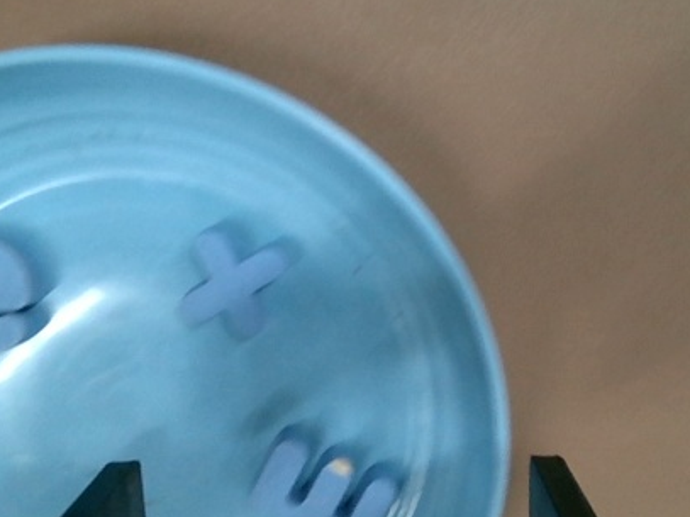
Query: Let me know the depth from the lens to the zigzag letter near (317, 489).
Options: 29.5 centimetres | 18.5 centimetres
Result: 18.5 centimetres
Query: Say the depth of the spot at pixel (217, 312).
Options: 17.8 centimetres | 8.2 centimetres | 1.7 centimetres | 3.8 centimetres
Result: 17.8 centimetres
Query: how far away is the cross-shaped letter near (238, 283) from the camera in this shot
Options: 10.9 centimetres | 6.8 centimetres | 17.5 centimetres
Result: 17.5 centimetres
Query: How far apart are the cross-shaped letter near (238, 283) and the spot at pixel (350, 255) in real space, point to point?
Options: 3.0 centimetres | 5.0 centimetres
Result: 3.0 centimetres
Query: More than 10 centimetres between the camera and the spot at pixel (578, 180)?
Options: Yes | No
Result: Yes
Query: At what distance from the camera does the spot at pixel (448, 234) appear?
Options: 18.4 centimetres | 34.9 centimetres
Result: 18.4 centimetres
